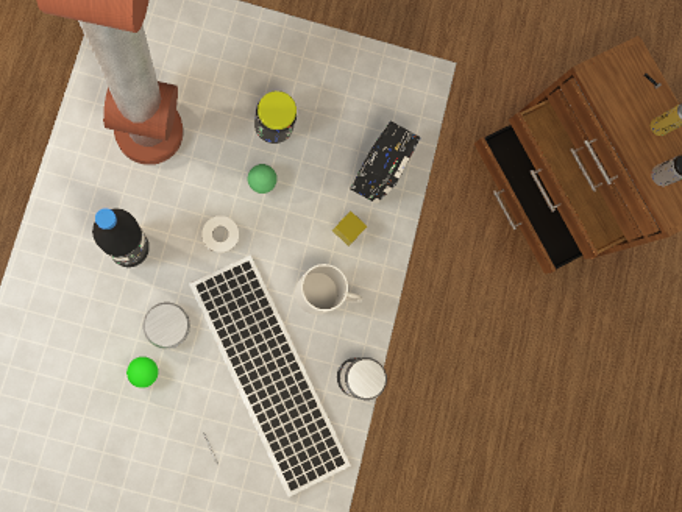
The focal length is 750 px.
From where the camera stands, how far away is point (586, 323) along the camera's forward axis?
8.197 feet

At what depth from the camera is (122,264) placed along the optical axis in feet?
4.467

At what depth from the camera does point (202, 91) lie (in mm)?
1468

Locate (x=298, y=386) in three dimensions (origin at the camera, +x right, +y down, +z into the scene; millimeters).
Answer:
(-79, 243, 1405)

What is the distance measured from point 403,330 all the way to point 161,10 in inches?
51.15

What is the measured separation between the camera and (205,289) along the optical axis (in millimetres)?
1400

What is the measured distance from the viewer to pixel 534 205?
8.226ft

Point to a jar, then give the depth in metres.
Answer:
[275, 117], 1.382 metres

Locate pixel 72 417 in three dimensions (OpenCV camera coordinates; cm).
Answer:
(-49.0, 29.5, 134.7)

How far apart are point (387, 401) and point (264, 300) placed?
105.7 cm

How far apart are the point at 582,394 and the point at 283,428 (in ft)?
4.548

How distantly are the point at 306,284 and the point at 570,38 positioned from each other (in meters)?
1.666

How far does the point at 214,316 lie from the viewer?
54.94 inches

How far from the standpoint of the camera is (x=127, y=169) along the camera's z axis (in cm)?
142.4

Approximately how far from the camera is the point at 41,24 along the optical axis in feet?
7.724

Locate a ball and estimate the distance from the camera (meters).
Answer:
(262, 178), 1.406 meters

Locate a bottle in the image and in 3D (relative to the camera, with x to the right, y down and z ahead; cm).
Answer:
(120,238), at (-35.4, -2.9, 118.7)

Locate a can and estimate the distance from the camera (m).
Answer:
[166, 325], 1.362 m
